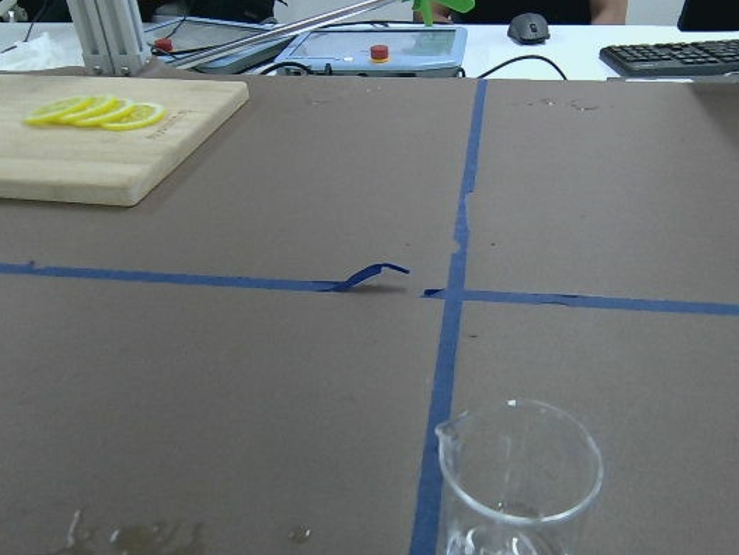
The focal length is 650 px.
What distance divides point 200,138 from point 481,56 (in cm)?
69.6

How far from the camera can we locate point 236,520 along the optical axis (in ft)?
0.83

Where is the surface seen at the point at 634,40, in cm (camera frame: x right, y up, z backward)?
(48.3, 43.4, -117.5)

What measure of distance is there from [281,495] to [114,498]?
0.07 meters

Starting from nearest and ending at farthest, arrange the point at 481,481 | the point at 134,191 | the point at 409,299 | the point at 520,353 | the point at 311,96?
the point at 481,481 → the point at 520,353 → the point at 409,299 → the point at 134,191 → the point at 311,96

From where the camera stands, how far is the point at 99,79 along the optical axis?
0.69 m

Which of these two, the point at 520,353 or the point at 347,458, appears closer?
the point at 347,458

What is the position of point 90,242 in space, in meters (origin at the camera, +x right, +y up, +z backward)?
(-0.185, 0.023, -0.441)

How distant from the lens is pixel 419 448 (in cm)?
27.8

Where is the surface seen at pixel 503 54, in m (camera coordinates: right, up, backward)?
(0.233, 0.388, -1.130)

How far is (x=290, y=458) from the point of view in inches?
10.93

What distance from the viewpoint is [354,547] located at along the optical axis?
0.24 m

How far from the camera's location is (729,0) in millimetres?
672

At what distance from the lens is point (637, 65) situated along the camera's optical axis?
3.262ft

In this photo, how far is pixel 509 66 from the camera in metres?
1.07

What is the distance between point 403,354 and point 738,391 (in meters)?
0.16

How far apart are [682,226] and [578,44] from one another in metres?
0.85

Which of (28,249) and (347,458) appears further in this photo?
(28,249)

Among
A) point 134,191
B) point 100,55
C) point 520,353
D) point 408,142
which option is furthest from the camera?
point 100,55

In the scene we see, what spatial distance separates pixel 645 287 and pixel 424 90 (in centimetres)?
37.6

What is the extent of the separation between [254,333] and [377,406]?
88mm

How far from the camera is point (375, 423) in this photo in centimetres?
29.2

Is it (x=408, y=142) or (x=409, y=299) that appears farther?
(x=408, y=142)
